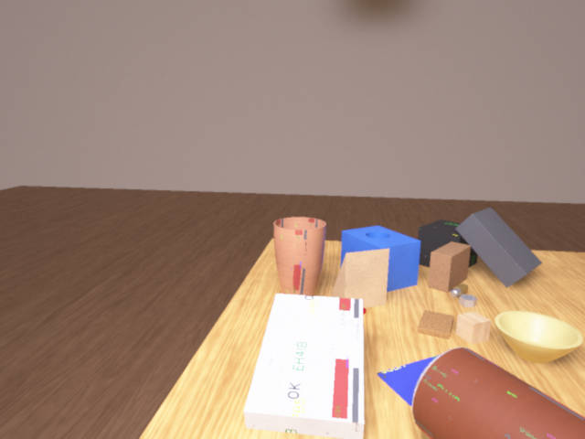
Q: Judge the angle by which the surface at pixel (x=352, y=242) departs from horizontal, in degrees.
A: 90
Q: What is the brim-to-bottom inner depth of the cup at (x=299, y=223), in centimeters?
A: 9.9
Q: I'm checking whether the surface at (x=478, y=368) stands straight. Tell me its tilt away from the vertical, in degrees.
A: 86
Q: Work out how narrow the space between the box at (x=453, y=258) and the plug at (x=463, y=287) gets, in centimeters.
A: 0.7
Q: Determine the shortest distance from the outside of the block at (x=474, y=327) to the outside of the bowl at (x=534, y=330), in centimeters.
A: 0.7
